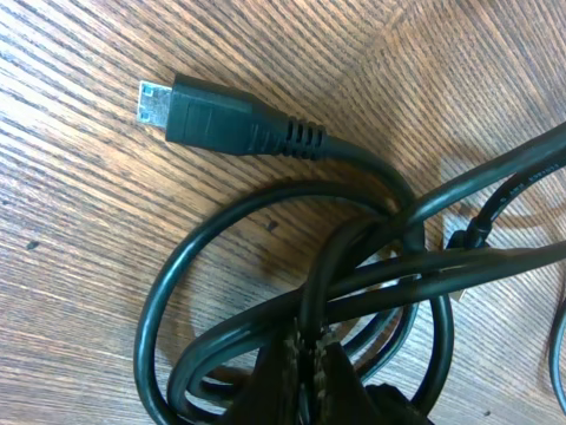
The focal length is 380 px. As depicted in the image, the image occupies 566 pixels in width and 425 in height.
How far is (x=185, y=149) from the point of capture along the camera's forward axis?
102 millimetres

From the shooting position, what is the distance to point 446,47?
0.365ft

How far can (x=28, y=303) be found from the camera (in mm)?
109

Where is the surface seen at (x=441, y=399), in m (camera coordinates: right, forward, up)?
(0.091, 0.213, -0.108)

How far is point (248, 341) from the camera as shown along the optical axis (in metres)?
0.11

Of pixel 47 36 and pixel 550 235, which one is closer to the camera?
pixel 47 36

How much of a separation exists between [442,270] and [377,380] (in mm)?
99

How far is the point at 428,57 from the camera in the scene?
111 millimetres

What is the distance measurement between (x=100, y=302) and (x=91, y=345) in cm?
1.7

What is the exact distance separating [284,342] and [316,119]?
0.202ft

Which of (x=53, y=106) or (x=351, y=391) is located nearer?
(x=351, y=391)

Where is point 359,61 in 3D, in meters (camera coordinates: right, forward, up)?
(0.021, 0.105, 0.042)

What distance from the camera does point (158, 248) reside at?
0.371 ft

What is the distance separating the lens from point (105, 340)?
0.12 m

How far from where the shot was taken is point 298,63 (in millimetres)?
101

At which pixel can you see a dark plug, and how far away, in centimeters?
[216,117], 9.2 centimeters

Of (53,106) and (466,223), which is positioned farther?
(466,223)

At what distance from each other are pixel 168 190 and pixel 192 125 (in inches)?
0.88
